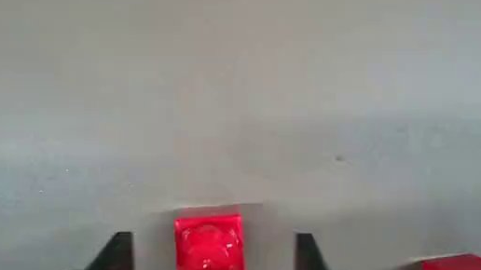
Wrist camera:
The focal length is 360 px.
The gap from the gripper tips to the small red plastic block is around five millimetres.
